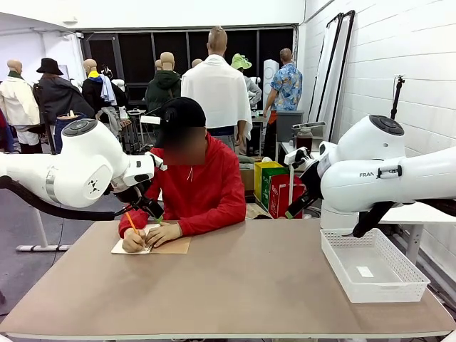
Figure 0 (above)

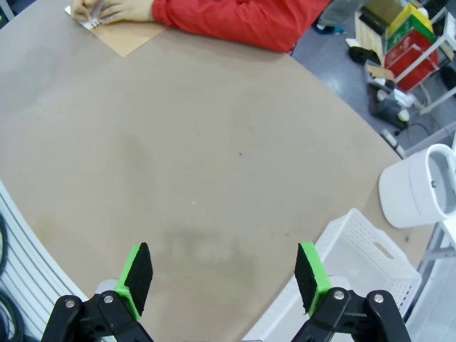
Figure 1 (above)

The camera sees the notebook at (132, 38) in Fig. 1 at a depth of 46 cm.
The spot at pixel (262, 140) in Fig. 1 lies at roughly 45 cm from the camera.
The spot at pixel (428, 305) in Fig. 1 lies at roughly 116 cm from the camera.
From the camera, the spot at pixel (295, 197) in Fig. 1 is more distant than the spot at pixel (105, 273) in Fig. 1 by 8 cm.
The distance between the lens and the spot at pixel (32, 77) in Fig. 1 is 41 cm.
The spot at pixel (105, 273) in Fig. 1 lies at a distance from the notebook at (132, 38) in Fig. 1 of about 45 cm.
